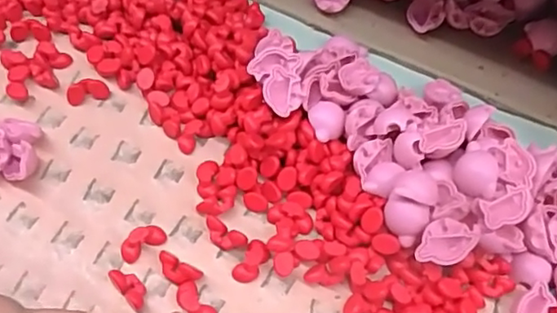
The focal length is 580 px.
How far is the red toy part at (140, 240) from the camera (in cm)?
39.0
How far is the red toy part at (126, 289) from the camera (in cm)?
37.6
